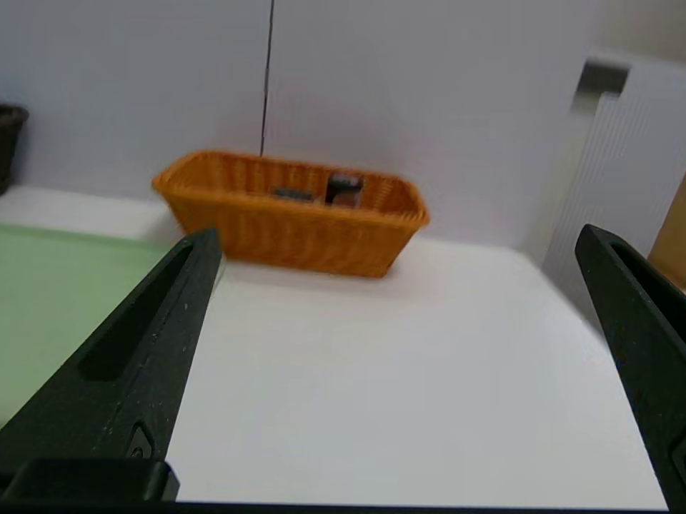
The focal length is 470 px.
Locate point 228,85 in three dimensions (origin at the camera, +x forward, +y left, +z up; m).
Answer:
(0.611, 0.149, 0.223)

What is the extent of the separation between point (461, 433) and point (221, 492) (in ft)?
0.533

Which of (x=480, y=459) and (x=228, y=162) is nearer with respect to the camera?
(x=480, y=459)

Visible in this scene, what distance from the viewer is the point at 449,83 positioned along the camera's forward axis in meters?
0.616

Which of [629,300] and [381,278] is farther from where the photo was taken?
[381,278]

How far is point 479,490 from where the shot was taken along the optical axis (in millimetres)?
275

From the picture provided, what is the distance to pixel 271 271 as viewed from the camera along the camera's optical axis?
0.516 metres

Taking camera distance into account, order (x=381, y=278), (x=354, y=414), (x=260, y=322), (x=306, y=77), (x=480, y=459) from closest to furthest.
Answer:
1. (x=480, y=459)
2. (x=354, y=414)
3. (x=260, y=322)
4. (x=381, y=278)
5. (x=306, y=77)

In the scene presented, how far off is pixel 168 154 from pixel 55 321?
34.0cm

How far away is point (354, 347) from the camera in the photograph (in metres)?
0.399

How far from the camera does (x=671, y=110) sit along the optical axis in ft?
5.436

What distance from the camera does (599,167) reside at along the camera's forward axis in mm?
1723

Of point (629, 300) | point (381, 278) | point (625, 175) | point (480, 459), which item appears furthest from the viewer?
point (625, 175)

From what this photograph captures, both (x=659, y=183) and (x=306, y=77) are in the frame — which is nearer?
(x=306, y=77)

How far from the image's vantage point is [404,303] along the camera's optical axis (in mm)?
494

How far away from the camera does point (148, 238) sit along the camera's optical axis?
557 mm

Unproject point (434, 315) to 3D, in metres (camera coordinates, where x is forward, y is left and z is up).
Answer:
(0.480, -0.095, -0.061)

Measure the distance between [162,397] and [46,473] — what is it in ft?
0.093

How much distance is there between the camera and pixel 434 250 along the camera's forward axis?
26.53 inches

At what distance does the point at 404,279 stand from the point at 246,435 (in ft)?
1.025

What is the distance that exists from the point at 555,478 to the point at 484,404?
74 mm

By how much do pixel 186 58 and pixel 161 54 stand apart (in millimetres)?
32

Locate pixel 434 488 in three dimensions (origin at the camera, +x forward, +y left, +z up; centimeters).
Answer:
(27.3, -5.4, -13.8)
